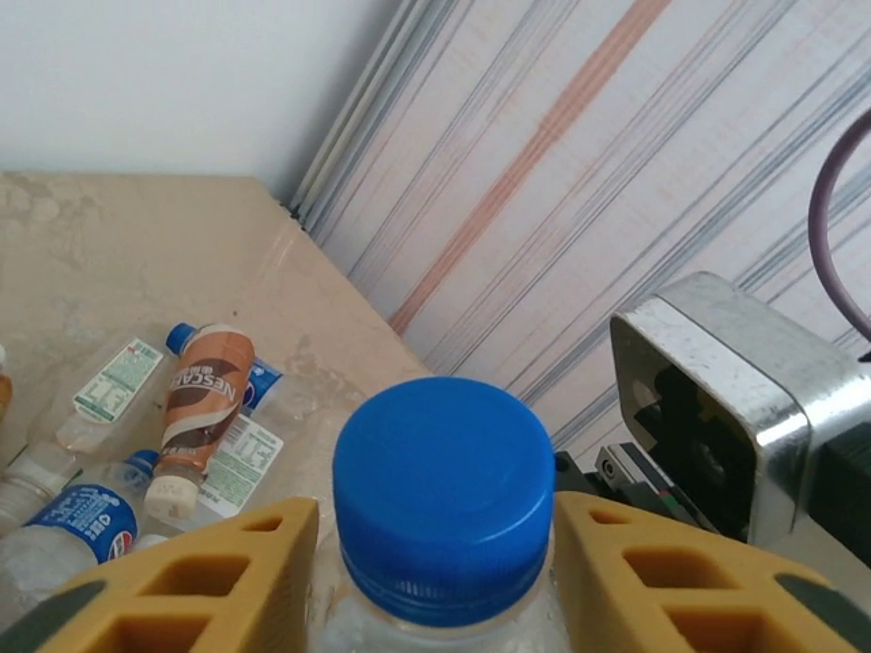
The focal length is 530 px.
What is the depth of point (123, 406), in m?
0.392
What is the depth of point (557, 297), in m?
0.717
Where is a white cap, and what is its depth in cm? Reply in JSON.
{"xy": [170, 497], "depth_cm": 35.3}
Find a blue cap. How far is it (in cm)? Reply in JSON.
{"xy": [442, 463], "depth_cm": 7.3}
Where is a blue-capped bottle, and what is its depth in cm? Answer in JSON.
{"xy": [89, 527], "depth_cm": 31.7}
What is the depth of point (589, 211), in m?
0.674
